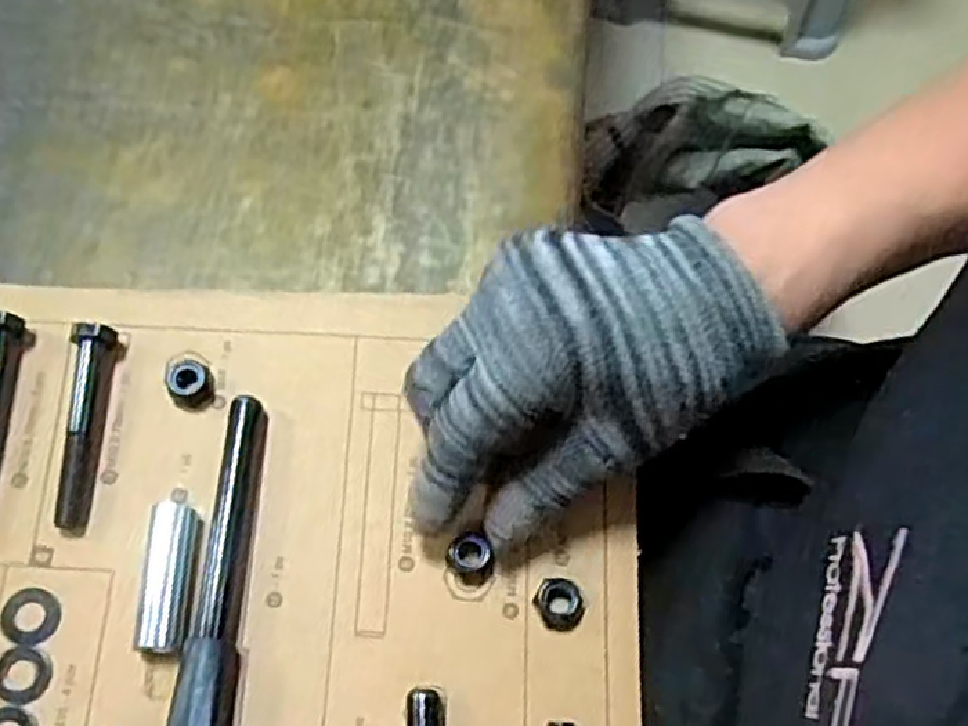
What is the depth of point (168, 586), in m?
0.31
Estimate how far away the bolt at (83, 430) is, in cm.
33.0
